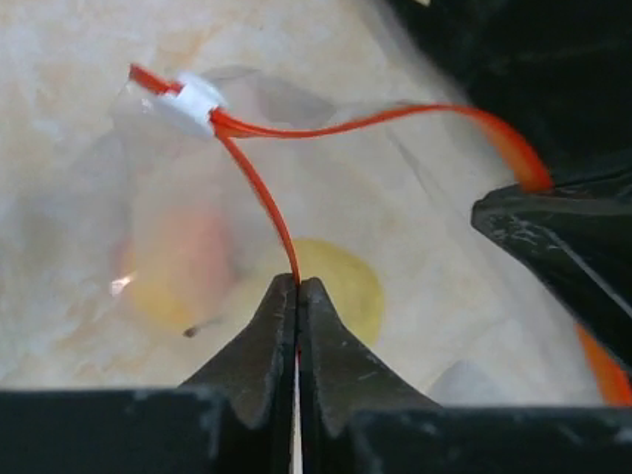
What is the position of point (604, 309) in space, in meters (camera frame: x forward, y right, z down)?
(0.190, 0.093, 0.023)

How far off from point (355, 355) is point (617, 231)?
0.112 meters

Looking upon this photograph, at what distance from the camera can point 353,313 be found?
431 mm

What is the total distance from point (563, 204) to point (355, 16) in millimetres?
363

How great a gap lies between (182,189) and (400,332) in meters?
0.194

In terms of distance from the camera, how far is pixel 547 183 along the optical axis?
0.637 ft

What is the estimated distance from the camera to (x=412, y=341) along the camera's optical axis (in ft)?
1.449

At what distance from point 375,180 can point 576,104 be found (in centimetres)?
15.6

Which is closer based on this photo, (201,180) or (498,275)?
(201,180)

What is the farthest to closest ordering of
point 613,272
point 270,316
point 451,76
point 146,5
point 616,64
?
1. point 451,76
2. point 146,5
3. point 616,64
4. point 613,272
5. point 270,316

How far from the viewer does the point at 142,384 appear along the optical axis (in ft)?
1.228

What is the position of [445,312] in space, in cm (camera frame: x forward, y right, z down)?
(45.6, 10.1, 5.9)

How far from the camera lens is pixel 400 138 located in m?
0.477

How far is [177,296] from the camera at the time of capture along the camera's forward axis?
0.393 m

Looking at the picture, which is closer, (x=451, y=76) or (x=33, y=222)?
(x=33, y=222)

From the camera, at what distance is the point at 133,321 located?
380mm

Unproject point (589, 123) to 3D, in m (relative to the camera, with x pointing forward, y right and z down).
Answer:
(0.414, 0.196, -0.081)

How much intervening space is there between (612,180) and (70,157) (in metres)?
0.340

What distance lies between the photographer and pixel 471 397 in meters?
0.448

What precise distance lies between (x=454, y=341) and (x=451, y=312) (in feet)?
0.075

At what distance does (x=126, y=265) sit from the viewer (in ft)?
1.267

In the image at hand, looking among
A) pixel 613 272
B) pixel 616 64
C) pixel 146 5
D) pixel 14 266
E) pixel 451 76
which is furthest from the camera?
pixel 451 76

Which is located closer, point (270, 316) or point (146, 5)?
point (270, 316)
